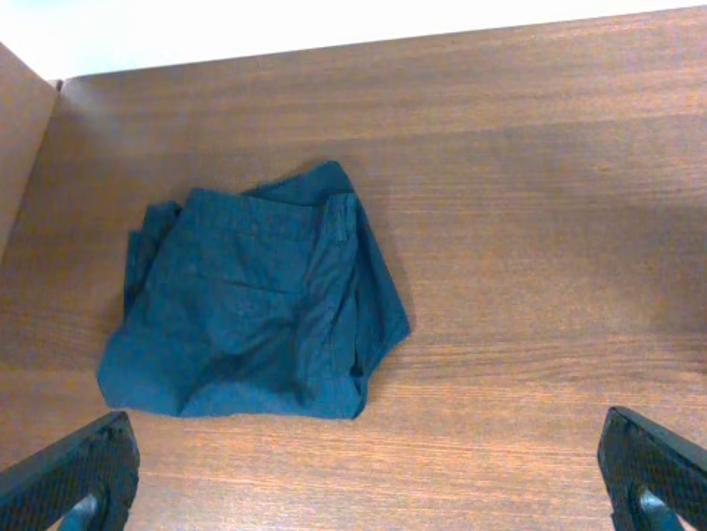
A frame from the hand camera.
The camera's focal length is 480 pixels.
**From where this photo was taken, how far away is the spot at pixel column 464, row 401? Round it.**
0.43 m.

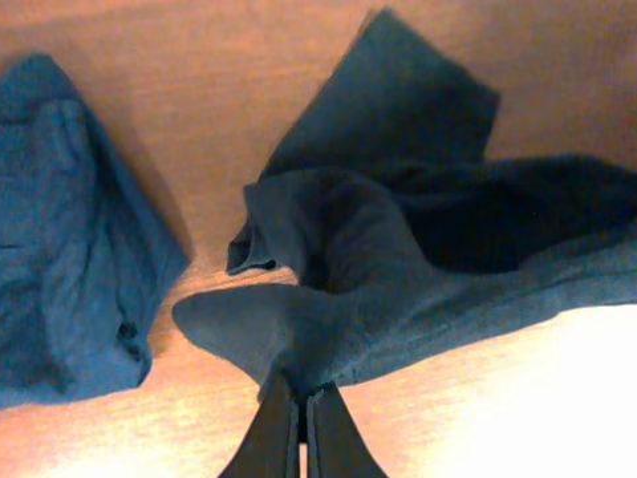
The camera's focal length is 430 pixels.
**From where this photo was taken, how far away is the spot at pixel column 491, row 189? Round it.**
0.35 m.

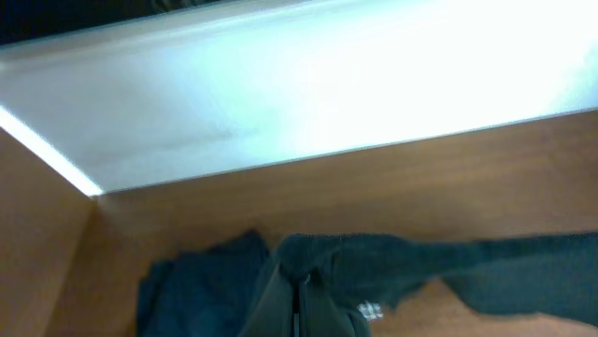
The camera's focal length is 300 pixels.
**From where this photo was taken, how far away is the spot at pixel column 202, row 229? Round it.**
0.70 m.

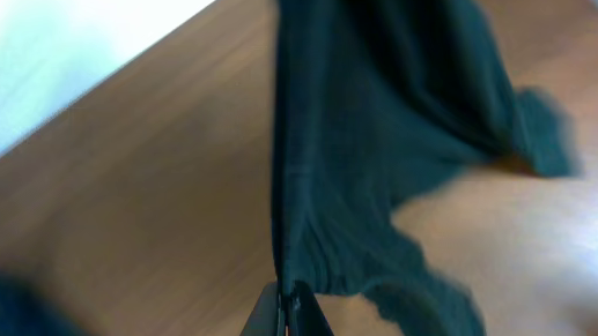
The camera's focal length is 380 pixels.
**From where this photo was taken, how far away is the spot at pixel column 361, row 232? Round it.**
0.44 m.

